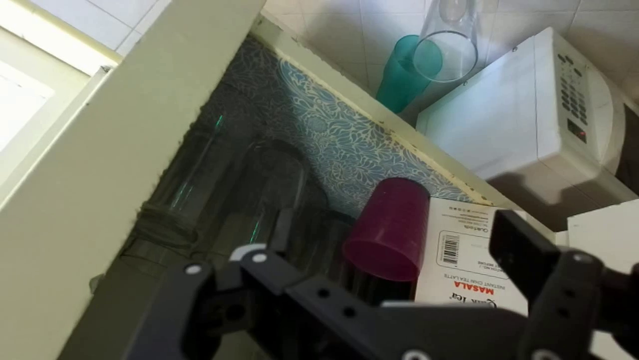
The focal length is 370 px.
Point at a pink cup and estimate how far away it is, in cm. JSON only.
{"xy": [382, 249], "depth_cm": 35.5}
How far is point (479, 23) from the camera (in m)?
0.576
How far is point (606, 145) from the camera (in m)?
0.466
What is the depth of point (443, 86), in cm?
70.8
